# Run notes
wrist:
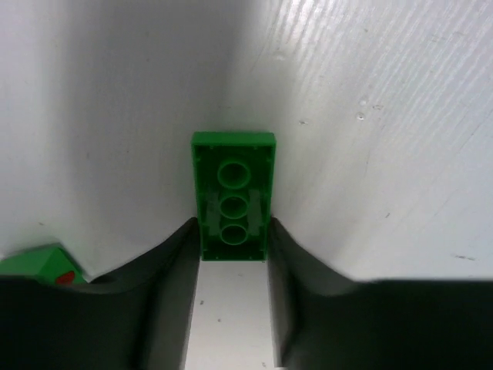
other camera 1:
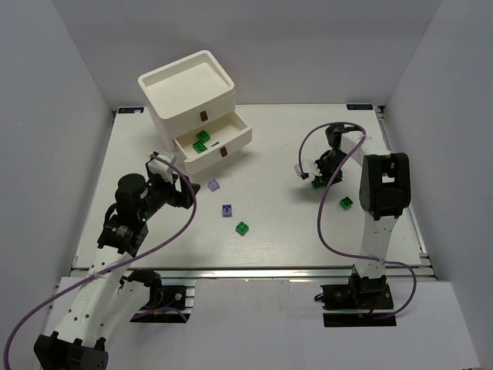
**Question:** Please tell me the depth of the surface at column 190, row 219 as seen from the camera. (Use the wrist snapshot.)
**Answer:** Roughly 5.4 in from the viewpoint.

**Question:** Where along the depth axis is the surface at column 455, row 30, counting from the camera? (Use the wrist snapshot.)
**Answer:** I'd estimate 4.0 in.

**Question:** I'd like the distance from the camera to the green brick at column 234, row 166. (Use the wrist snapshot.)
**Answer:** The depth is 4.9 in.

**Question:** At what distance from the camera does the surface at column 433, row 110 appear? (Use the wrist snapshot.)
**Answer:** Roughly 4.7 in.

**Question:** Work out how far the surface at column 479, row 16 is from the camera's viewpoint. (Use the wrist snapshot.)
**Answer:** Roughly 3.9 in from the viewpoint.

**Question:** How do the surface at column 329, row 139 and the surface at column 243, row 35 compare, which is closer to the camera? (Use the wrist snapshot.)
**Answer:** Pretty sure it's the surface at column 243, row 35.

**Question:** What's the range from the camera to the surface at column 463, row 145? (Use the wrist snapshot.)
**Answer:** Its depth is about 5.0 in.

